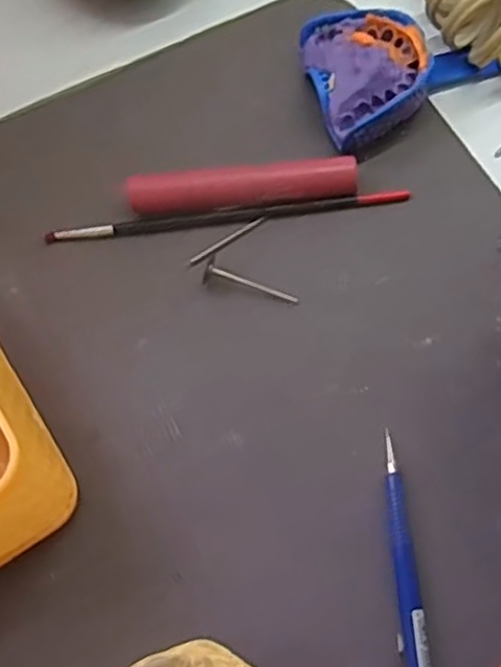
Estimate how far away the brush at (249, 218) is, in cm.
33.2
